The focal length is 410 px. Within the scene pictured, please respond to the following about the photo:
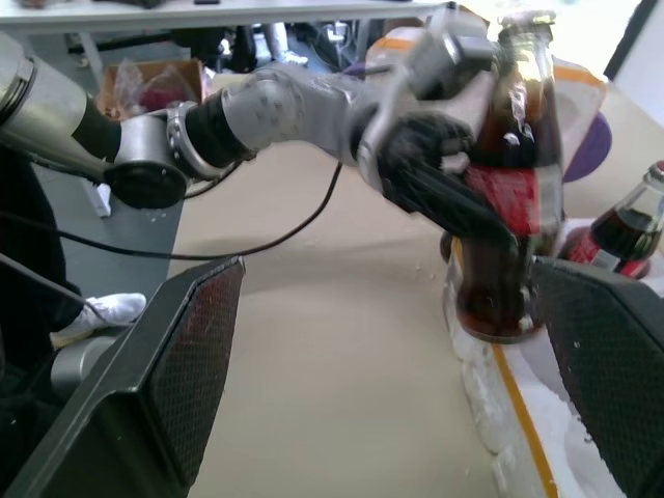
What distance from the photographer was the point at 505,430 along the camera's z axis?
0.941 feet

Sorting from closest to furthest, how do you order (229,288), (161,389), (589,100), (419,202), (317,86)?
1. (161,389)
2. (229,288)
3. (419,202)
4. (317,86)
5. (589,100)

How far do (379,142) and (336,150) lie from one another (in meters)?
0.075

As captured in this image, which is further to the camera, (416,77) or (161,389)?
(416,77)

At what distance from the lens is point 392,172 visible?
0.251 meters

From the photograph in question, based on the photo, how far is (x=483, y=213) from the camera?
0.223 meters

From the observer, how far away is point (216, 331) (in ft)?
0.266

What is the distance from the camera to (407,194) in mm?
247

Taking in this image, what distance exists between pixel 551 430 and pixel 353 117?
25.0cm

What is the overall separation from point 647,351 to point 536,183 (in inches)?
6.88

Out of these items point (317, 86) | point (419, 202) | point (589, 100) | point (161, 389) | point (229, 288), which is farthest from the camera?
point (589, 100)

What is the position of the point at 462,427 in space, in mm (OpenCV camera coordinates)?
(113, 152, 340)

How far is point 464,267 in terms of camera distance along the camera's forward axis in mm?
265

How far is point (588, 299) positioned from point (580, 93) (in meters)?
0.428

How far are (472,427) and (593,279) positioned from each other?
30.7 centimetres

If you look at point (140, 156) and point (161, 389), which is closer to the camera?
point (161, 389)

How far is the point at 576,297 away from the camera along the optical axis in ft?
0.273

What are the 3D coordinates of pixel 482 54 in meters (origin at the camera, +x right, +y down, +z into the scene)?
(0.084, -0.105, 0.219)

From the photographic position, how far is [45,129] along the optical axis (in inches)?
11.68

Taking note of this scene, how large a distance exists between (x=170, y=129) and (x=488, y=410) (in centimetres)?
35.0

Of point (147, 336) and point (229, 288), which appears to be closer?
point (147, 336)

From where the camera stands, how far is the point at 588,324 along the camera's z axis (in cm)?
7.9

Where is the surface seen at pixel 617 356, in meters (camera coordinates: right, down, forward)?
(0.051, 0.019, 0.071)
